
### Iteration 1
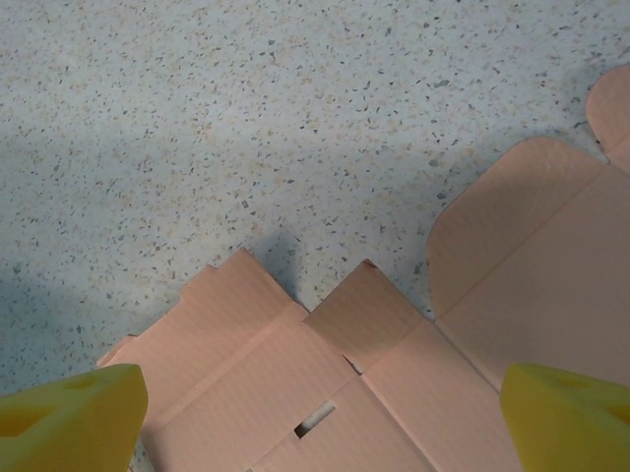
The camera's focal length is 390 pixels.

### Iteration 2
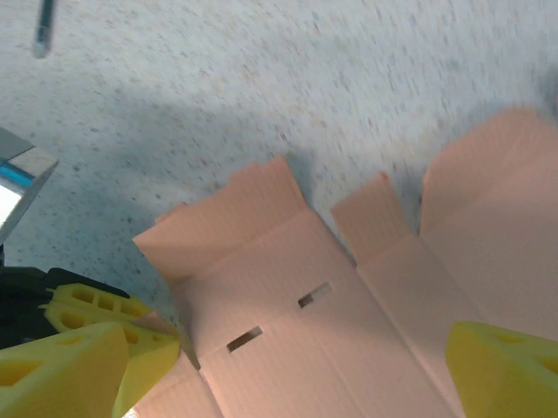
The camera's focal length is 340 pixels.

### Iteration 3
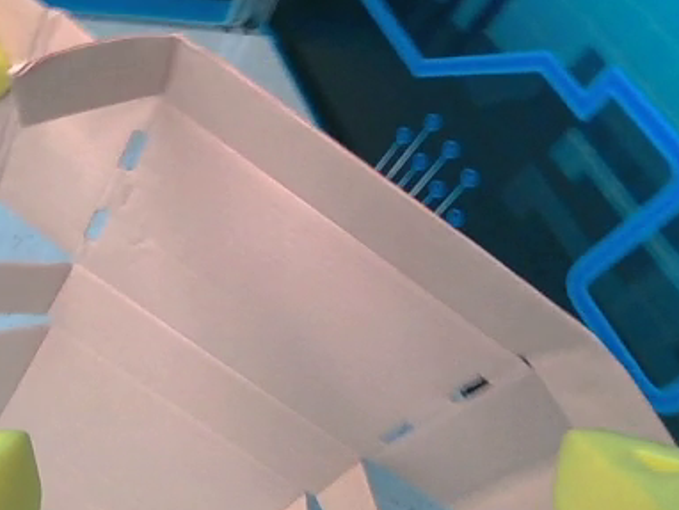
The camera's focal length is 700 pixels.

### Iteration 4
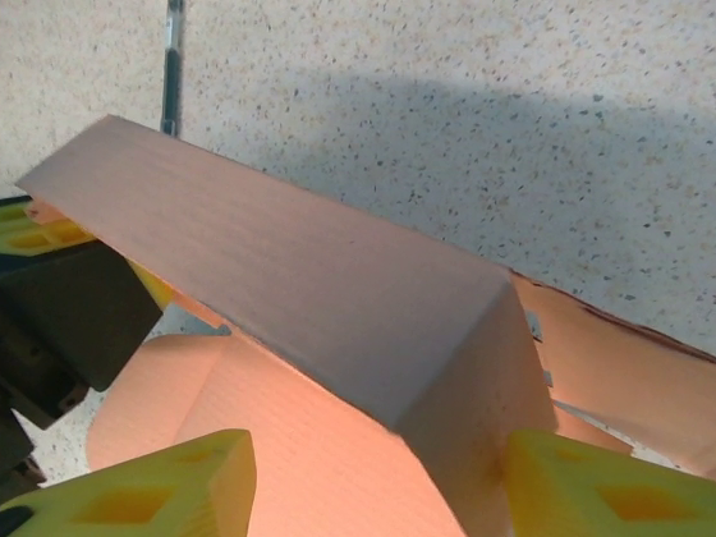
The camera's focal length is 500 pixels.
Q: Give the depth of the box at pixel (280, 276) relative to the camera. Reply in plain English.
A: Estimated at 3.9 in.
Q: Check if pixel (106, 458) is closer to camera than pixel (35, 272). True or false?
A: False
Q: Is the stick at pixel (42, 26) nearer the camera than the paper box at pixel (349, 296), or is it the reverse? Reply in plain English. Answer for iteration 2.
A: The paper box is in front.
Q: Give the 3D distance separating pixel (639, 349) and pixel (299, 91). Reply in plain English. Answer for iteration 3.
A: Estimated: 19.3 in.
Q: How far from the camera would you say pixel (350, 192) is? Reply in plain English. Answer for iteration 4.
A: Roughly 10.7 in.
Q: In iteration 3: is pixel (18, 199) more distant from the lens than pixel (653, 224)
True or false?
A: False
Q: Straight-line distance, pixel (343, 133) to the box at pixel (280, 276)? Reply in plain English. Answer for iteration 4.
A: Just about 7.9 in.
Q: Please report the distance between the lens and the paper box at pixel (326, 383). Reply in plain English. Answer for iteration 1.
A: It's roughly 6.9 in from the lens.
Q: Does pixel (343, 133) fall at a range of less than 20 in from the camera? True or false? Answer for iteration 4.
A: True
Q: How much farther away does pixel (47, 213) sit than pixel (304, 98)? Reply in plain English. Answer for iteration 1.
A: Around 1.5 in, I think.
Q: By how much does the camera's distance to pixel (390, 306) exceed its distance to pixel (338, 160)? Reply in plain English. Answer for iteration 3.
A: 1.6 in farther.
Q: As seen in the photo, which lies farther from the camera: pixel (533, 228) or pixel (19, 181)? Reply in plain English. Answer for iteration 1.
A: Pixel (19, 181).
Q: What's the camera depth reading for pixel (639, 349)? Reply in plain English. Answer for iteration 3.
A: I'd say 22.2 in.
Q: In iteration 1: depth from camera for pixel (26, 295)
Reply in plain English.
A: Roughly 9.6 in from the viewpoint.
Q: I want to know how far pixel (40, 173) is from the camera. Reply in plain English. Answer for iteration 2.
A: That's 4.5 in.
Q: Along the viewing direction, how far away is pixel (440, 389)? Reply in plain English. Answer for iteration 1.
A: Estimated at 6.3 in.
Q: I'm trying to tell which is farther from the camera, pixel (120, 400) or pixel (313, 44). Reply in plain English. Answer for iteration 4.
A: Pixel (313, 44) lies farther out.
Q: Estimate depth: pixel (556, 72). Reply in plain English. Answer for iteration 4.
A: Looks like 9.6 in.
